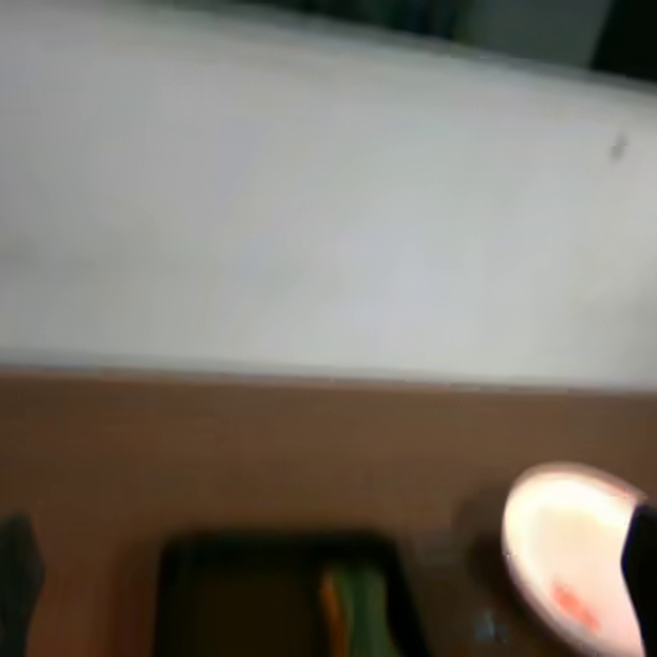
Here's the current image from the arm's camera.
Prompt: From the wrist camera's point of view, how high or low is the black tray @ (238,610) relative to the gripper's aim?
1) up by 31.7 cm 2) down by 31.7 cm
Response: 2

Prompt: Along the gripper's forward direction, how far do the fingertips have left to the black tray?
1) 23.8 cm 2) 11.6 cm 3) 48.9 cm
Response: 1

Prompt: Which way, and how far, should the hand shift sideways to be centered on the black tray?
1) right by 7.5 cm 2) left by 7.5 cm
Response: 2

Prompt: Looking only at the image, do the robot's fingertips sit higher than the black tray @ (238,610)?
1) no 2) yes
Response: 2

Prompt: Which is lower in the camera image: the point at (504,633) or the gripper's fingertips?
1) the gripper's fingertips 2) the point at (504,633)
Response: 2

